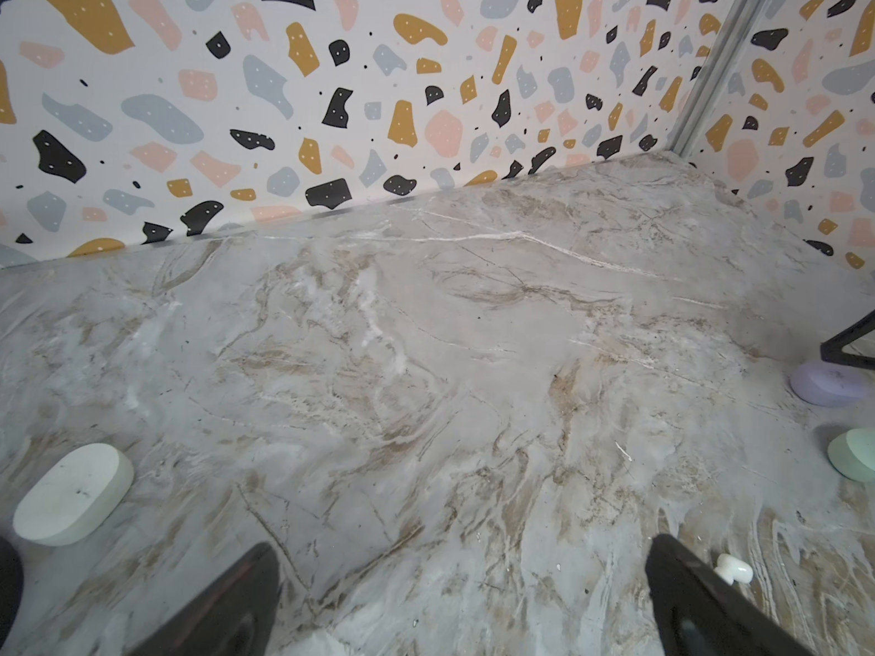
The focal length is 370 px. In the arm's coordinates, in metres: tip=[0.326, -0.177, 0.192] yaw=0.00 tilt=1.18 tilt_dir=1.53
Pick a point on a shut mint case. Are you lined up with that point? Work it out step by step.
Shut mint case: pixel (872, 454)
Where the gripper would land, going straight down: (428, 644)
Gap right in the picture ≈ 0.370 m
Gap up in the picture ≈ 0.118 m
Picture right, in the arm's axes = (cos(yaw), sin(yaw)) = (cos(0.00), sin(0.00)) = (1.000, 0.000)
Picture up, in the arm's axes = (-sin(yaw), cos(yaw)) = (0.000, 1.000)
Move = gap right × picture right + gap up × picture up = 0.370 × (1.000, 0.000) + 0.118 × (0.000, 1.000) = (0.370, 0.118) m
New position = tip + move = (0.326, -0.177) + (0.370, 0.118) = (0.696, -0.059) m
Distance to move = √(0.370² + 0.118²) = 0.388 m
Lined up (within 0.02 m)? 0.388 ≥ 0.02, so no
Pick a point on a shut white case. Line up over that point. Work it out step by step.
Shut white case: pixel (73, 494)
Where the gripper would land, going straight down: (428, 644)
Gap right in the picture ≈ -0.231 m
Gap up in the picture ≈ 0.070 m
Picture right, in the arm's axes = (cos(yaw), sin(yaw)) = (cos(0.00), sin(0.00)) = (1.000, 0.000)
Picture up, in the arm's axes = (-sin(yaw), cos(yaw)) = (0.000, 1.000)
Move = gap right × picture right + gap up × picture up = -0.231 × (1.000, 0.000) + 0.070 × (0.000, 1.000) = (-0.231, 0.070) m
New position = tip + move = (0.326, -0.177) + (-0.231, 0.070) = (0.095, -0.107) m
Distance to move = √((-0.231)² + 0.070²) = 0.241 m
Lined up to begin with (within 0.02 m)? 0.241 ≥ 0.02, so no
